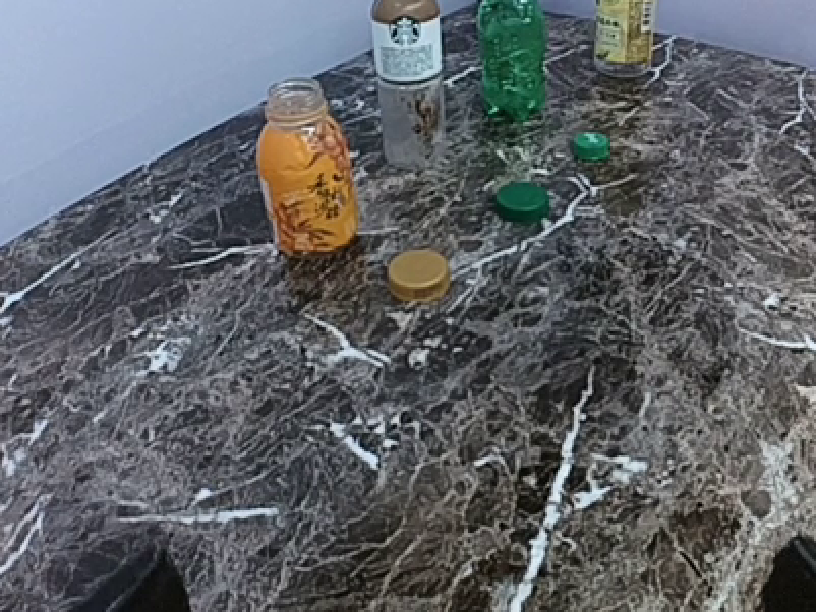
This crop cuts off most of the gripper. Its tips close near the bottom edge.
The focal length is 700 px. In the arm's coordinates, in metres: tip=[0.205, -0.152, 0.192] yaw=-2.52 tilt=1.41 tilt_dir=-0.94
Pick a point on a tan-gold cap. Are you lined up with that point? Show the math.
Tan-gold cap: pixel (420, 271)
Going straight down, the gripper lands: below the picture
Error right in the picture ≈ -0.038 m
Error up in the picture ≈ 0.306 m
Picture right, in the arm's axes = (cos(yaw), sin(yaw)) = (cos(-2.52), sin(-2.52)) = (-0.813, -0.582)
Picture up, in the arm's axes = (-sin(yaw), cos(yaw)) = (0.582, -0.813)
Move = error right × picture right + error up × picture up = -0.038 × (-0.813, -0.582) + 0.306 × (0.582, -0.813) = (0.209, -0.227) m
New position = tip + move = (0.205, -0.152) + (0.209, -0.227) = (0.414, -0.379) m
Distance to move = √(0.209² + (-0.227)²) = 0.309 m
Lined up (within 0.02 m)? 0.309 ≥ 0.02, so no
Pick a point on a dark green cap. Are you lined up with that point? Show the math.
Dark green cap: pixel (523, 200)
Going straight down, the gripper lands: below the picture
Error right in the picture ≈ 0.034 m
Error up in the picture ≈ 0.388 m
Picture right, in the arm's axes = (cos(yaw), sin(yaw)) = (cos(-2.52), sin(-2.52)) = (-0.813, -0.582)
Picture up, in the arm's axes = (-sin(yaw), cos(yaw)) = (0.582, -0.813)
Move = error right × picture right + error up × picture up = 0.034 × (-0.813, -0.582) + 0.388 × (0.582, -0.813) = (0.198, -0.335) m
New position = tip + move = (0.205, -0.152) + (0.198, -0.335) = (0.403, -0.487) m
Distance to move = √(0.198² + (-0.335)²) = 0.389 m
Lined up (within 0.02 m)? 0.389 ≥ 0.02, so no
